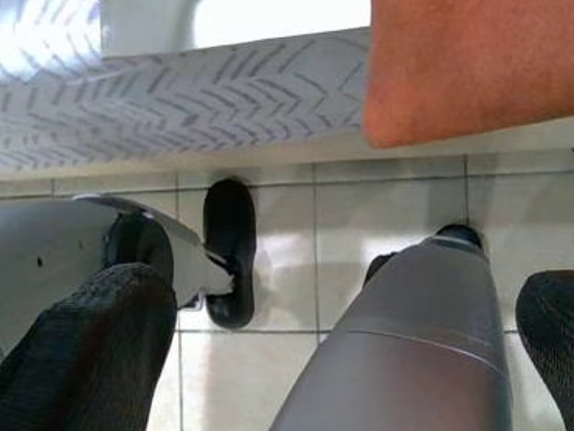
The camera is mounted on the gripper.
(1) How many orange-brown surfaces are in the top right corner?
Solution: Just one
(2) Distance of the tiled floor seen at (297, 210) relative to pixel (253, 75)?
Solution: 0.383m
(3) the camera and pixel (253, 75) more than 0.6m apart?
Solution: no
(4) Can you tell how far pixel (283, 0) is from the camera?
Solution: 0.331m
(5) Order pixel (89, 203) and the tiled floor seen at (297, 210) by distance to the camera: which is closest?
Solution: pixel (89, 203)
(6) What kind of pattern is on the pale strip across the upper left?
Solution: It has a grey zigzag pattern on a pale background.
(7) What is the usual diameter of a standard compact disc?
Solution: About 12 centimetres
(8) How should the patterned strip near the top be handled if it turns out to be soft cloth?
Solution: Grip it gently without pulling hard
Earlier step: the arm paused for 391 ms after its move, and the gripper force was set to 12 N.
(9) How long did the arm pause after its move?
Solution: The arm paused for 391 ms.
